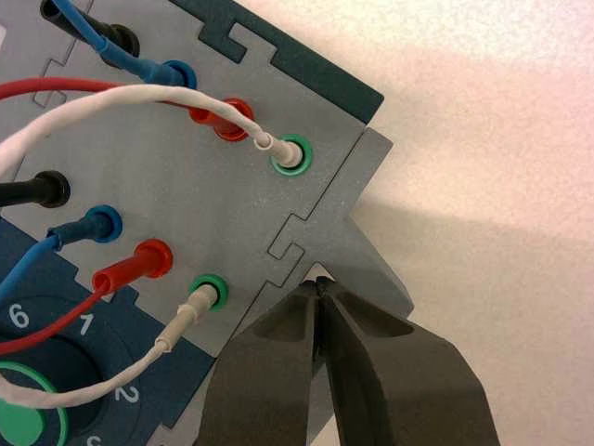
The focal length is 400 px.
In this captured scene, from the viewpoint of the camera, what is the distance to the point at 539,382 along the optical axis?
0.218m

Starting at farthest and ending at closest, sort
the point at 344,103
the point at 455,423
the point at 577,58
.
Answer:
the point at 577,58
the point at 344,103
the point at 455,423

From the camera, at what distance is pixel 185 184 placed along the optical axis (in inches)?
5.93

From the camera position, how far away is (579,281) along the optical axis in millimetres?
206

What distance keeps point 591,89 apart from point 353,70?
115 millimetres

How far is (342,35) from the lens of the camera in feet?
0.655

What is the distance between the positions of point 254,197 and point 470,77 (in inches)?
5.07

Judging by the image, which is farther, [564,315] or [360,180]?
[564,315]

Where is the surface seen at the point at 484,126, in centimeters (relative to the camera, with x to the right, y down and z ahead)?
(9.5, -4.9, 19.9)

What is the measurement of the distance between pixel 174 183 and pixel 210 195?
1.5cm

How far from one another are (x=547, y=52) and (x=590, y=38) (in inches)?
0.76

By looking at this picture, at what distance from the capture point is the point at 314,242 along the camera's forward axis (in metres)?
0.148

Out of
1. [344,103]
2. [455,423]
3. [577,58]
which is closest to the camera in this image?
[455,423]

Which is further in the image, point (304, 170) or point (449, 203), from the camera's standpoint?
point (449, 203)

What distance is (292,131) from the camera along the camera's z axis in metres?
0.142

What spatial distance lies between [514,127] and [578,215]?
0.183 feet

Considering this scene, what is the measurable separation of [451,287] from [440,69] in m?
0.114

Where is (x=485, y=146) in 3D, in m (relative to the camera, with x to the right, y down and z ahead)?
(0.096, -0.039, 0.200)

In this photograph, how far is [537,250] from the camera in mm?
206

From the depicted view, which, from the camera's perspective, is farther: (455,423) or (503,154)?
(503,154)

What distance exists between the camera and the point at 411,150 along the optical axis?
0.674ft

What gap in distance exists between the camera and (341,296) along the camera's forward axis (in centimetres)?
11.7

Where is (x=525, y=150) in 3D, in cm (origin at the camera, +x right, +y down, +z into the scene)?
(11.5, -3.7, 19.8)
